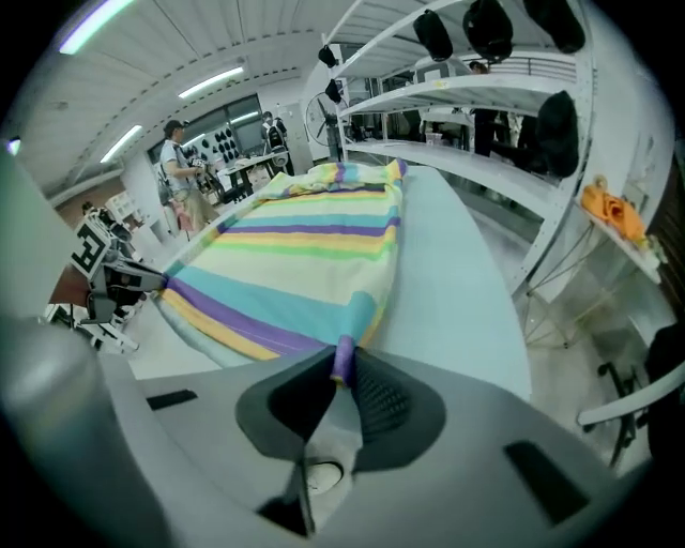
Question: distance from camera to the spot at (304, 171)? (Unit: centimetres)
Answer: 393.0 cm

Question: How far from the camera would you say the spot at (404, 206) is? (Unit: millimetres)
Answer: 257 mm

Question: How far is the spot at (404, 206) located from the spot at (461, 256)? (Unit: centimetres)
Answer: 14.3 cm

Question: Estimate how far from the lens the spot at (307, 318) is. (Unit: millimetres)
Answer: 139 mm

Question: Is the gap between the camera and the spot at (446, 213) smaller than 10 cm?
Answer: no

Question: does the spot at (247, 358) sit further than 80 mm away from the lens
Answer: yes

